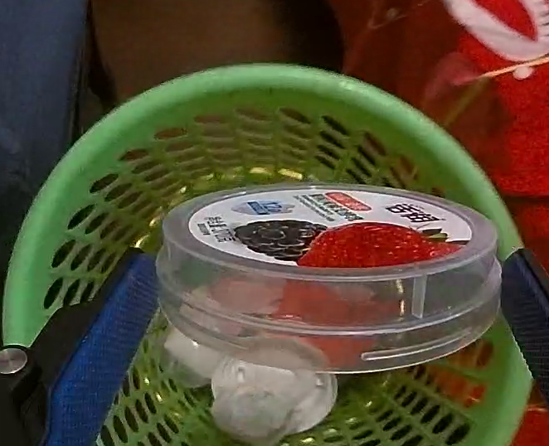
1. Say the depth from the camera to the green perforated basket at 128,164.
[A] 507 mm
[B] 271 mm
[B]
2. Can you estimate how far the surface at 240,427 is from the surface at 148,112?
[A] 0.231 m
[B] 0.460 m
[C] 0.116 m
[A]
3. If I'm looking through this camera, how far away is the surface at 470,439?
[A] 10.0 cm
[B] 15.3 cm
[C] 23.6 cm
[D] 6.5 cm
[C]
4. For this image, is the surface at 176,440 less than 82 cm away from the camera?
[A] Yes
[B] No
[A]
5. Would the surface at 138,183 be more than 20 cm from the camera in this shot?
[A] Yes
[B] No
[A]
